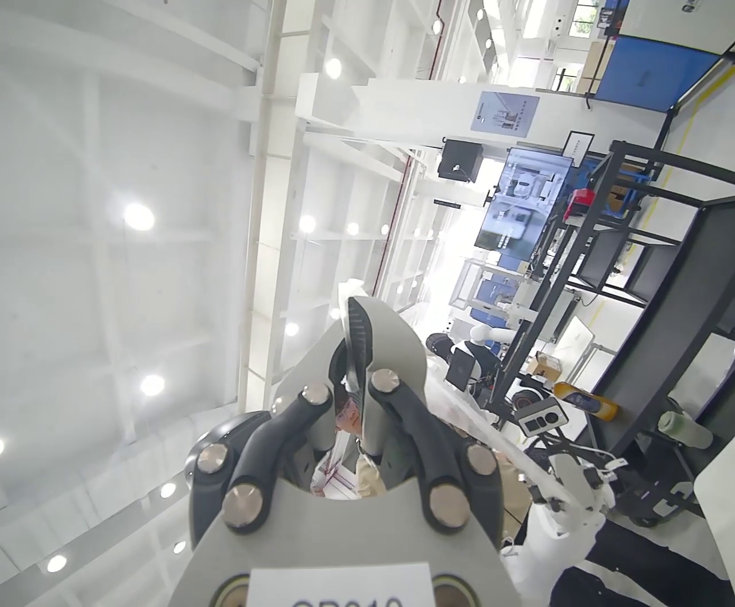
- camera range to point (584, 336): 1591 mm
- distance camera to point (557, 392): 849 mm
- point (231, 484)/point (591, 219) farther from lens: point (591, 219)
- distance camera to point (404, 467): 73 mm
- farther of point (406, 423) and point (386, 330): point (386, 330)
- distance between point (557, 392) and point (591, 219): 537 mm
